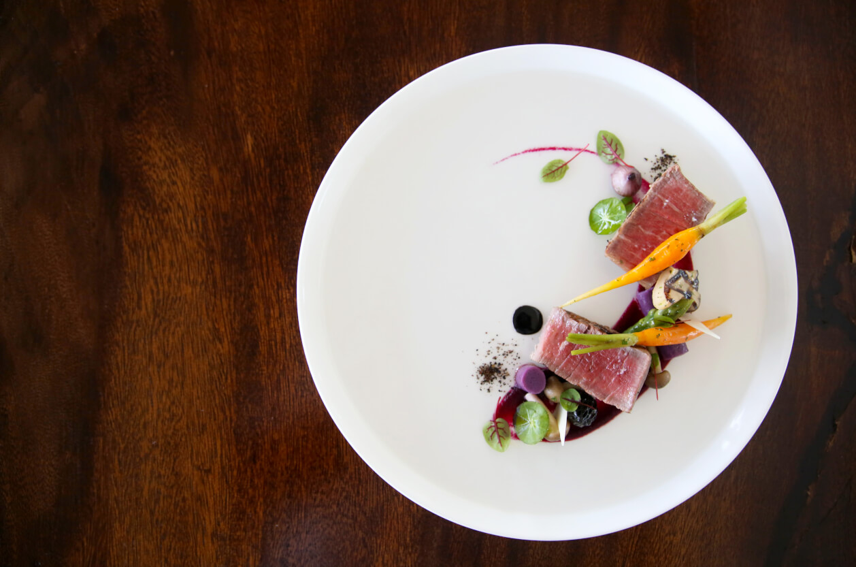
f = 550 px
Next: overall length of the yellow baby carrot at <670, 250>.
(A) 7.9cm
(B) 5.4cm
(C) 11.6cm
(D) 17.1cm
C
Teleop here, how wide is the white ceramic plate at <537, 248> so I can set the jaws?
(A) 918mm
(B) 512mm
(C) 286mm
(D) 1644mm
C
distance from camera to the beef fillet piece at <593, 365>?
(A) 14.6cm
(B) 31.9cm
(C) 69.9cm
B
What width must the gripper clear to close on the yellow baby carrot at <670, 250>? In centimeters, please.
1.3cm
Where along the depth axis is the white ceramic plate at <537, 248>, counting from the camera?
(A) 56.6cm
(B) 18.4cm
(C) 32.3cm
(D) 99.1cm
C
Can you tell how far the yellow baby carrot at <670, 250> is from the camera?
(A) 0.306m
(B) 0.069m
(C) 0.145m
A
